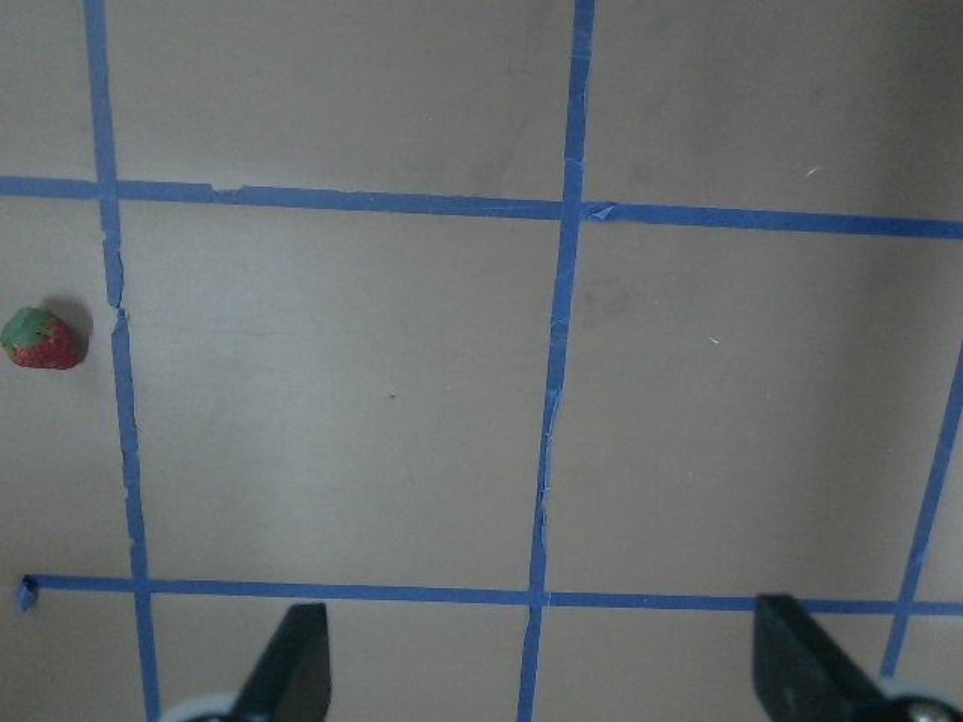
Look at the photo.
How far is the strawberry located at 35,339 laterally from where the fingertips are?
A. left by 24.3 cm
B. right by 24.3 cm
A. left by 24.3 cm
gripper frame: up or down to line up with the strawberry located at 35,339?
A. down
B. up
B. up
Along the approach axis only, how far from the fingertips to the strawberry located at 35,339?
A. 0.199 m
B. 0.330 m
A. 0.199 m
